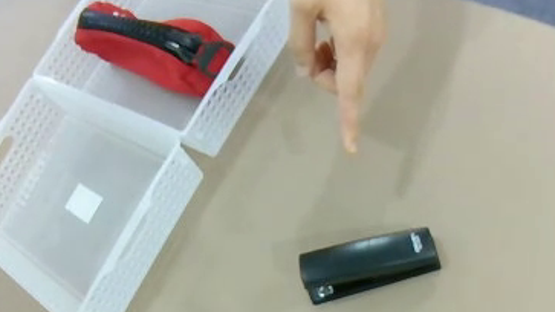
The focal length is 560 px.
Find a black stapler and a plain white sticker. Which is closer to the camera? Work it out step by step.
Black stapler: at (353, 266), depth ≈ 45.1 cm
Plain white sticker: at (84, 201), depth ≈ 65.0 cm
Comparison: 45.1 < 65.0
Closer: black stapler
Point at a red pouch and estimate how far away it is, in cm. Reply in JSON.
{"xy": [179, 52], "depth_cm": 55.4}
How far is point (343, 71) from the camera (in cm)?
41.1
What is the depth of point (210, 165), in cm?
59.5
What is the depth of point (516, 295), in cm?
43.1
